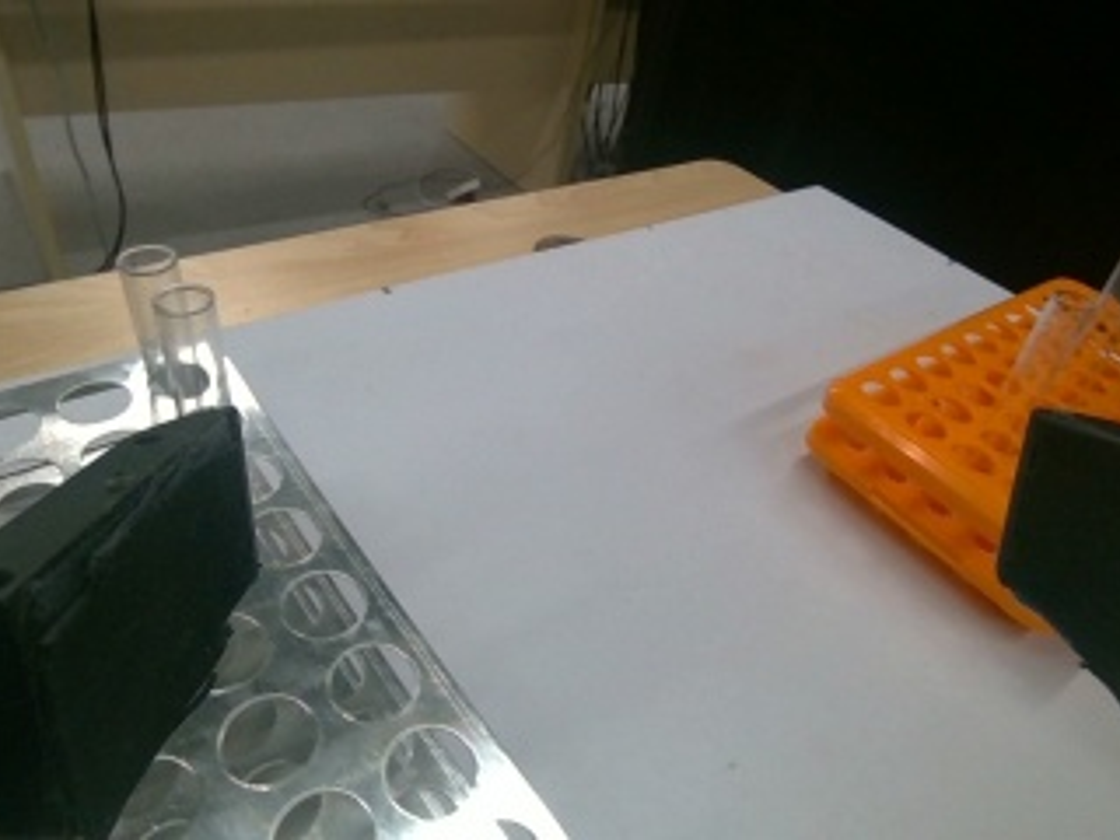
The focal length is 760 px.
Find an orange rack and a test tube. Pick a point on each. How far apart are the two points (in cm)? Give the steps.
Orange rack: at (915, 439), depth ≈ 30.3 cm
Test tube: at (187, 323), depth ≈ 19.2 cm
Difference in the image plane ≈ 24.1 cm
Depth difference = 30.3 − 19.2 = 11.1 cm
Distance = √(difference in the image plane² + depth difference²) = √(24.1² + 11.1²) = 26.5 cm
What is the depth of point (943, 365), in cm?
35.3
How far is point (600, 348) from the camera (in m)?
0.40
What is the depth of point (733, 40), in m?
1.35
